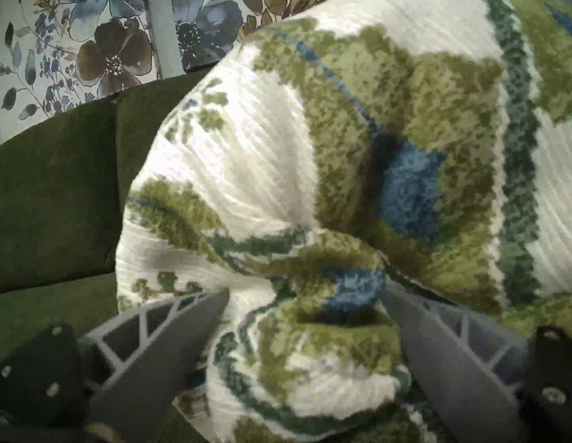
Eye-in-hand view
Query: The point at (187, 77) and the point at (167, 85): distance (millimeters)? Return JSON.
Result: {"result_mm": 51}
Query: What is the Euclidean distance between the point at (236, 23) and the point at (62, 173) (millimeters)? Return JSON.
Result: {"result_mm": 721}
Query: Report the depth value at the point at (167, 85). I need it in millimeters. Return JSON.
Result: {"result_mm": 629}
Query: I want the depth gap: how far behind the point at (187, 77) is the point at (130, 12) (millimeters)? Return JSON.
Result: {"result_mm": 211}
